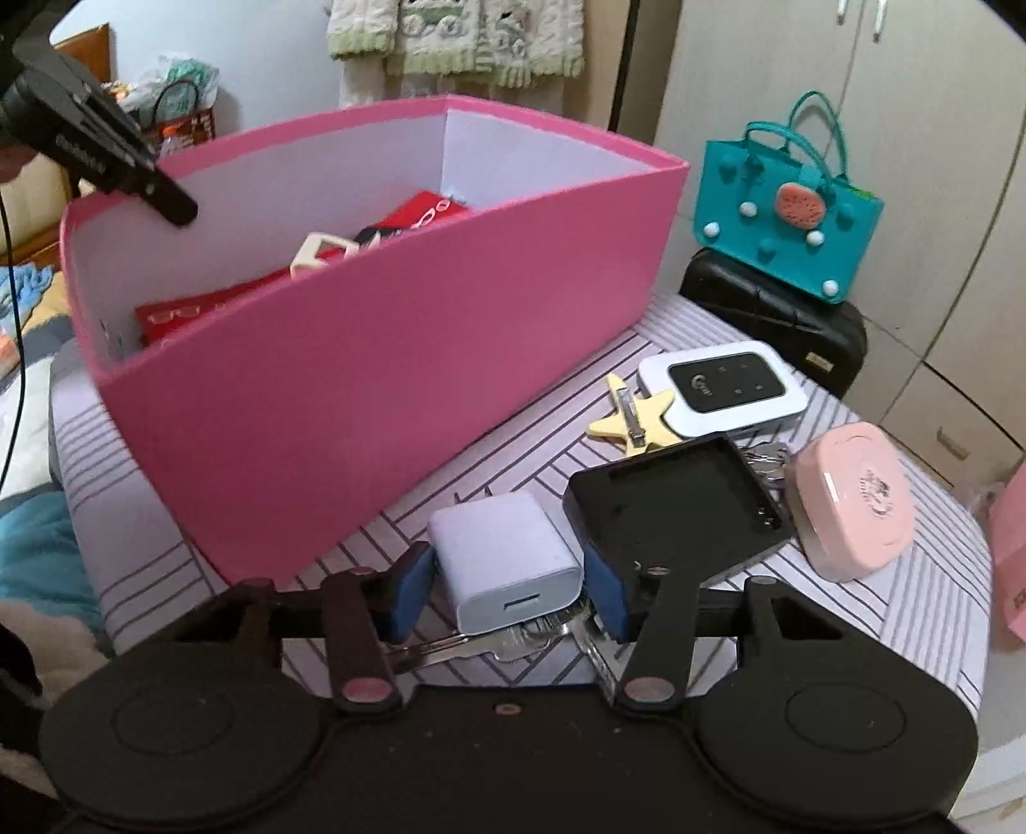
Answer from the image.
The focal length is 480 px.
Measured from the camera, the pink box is 14 centimetres away.
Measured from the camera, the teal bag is 63 centimetres away.
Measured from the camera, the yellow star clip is 22 centimetres away.
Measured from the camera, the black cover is 19 centimetres away.
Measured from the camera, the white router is 24 centimetres away.
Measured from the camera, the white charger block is 13 centimetres away.
